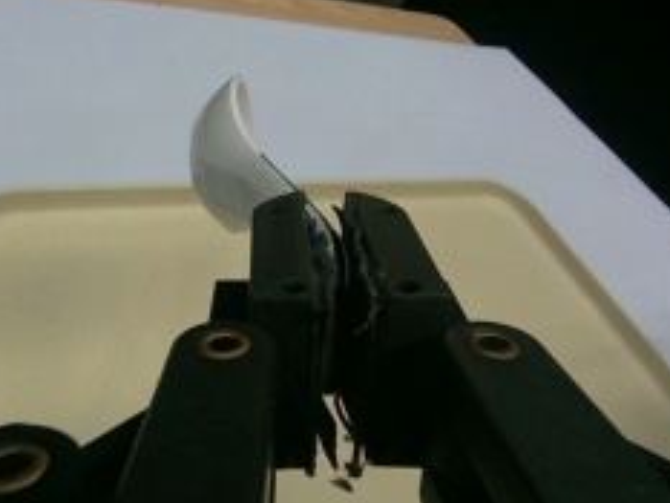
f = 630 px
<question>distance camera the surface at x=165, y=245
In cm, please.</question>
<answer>31.3 cm.</answer>
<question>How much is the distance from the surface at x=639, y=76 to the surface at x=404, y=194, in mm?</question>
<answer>846 mm.</answer>
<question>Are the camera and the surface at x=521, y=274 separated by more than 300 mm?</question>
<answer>Yes.</answer>
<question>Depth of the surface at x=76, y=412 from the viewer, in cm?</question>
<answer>23.7 cm.</answer>
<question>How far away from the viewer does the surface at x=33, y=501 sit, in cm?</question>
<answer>5.1 cm.</answer>
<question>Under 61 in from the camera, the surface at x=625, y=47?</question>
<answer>Yes.</answer>
